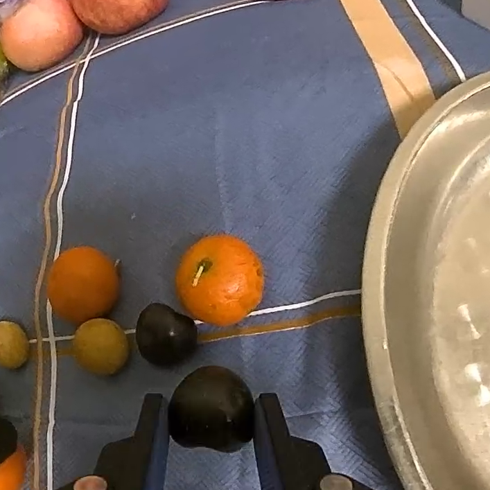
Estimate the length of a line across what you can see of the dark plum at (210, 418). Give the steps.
Real span ≈ 2.5 cm
Edge pixels: (210, 449), (212, 366)
Span in the image = √((212 − 210)² + (449 − 366)²) = 83 px
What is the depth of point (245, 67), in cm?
22.4
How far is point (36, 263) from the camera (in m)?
0.235
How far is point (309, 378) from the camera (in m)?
0.162
